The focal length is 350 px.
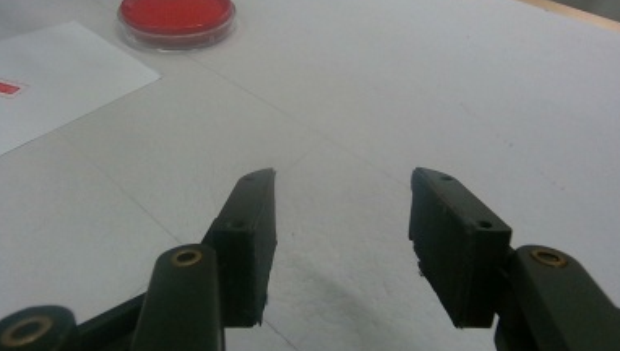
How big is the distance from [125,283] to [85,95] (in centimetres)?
12.4

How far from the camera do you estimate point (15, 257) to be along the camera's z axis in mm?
134

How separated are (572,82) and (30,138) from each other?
0.343 metres

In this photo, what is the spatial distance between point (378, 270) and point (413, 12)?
0.253 meters

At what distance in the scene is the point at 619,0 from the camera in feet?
4.195

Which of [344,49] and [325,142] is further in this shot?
[344,49]

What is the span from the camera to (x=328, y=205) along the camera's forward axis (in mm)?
163

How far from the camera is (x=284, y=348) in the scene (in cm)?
12.1

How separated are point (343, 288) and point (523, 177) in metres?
0.119

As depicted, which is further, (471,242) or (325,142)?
(325,142)

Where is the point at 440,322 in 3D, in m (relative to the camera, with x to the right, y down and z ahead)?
(0.049, 0.055, 0.131)

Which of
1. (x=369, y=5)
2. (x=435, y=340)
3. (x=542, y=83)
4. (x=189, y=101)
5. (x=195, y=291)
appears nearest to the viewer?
(x=195, y=291)

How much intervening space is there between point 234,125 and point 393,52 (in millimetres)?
138

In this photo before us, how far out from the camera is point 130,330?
0.204 feet

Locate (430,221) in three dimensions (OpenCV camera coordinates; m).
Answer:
(0.030, 0.011, 0.087)

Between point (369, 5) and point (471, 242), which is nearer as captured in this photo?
point (471, 242)

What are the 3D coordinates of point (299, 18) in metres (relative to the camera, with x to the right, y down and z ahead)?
(-0.008, -0.126, 0.283)

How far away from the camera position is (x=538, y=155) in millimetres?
198

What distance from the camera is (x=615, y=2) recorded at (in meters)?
1.284

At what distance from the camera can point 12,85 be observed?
0.655 feet

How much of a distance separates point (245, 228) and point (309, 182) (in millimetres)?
101

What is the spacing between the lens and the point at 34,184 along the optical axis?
0.157 m

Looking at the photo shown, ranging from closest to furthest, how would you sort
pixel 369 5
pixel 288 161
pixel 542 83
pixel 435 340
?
pixel 435 340 → pixel 288 161 → pixel 542 83 → pixel 369 5
